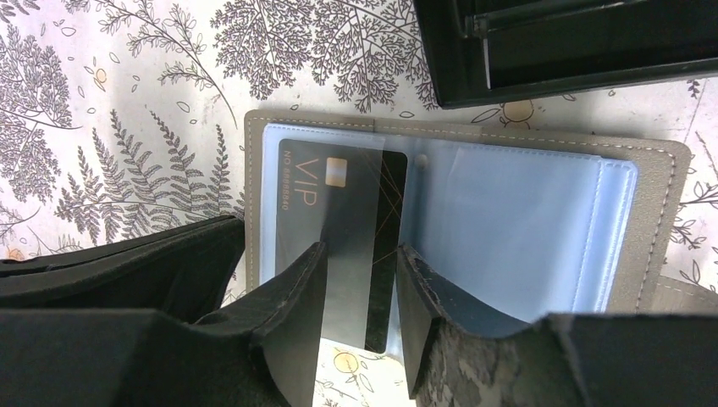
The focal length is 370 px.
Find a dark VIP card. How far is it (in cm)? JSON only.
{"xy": [339, 191], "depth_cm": 14.6}
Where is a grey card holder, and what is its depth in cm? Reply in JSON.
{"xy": [644, 292], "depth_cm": 12.3}
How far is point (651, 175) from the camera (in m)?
0.116
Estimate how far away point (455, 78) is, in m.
0.099
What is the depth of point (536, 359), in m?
0.036
